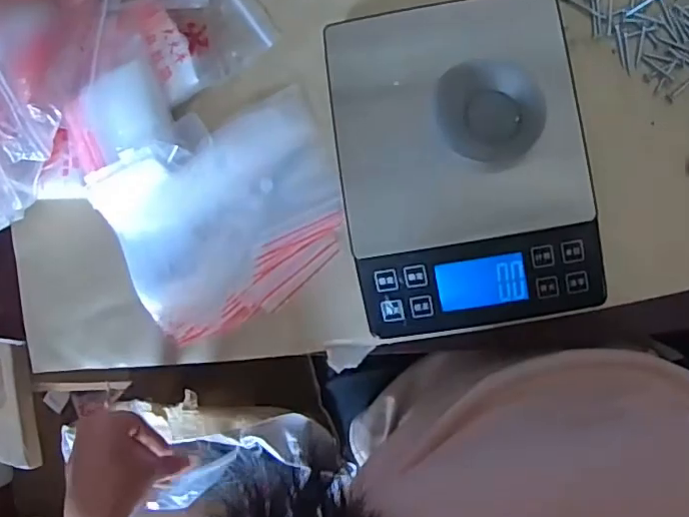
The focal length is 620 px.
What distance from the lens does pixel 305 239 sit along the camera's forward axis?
17.78 inches

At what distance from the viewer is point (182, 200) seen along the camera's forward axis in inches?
17.94

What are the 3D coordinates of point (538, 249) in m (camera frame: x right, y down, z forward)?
(0.127, -0.005, 0.392)

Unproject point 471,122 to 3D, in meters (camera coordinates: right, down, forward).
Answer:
(0.080, -0.087, 0.381)

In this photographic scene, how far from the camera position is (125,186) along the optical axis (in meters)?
0.46

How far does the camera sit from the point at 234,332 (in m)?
0.46

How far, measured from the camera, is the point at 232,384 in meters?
0.63

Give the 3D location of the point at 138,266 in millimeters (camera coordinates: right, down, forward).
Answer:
(-164, 10, 468)

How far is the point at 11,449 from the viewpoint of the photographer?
686 mm

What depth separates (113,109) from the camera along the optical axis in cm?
43.9

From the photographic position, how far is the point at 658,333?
0.42m

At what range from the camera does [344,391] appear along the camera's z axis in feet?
1.74
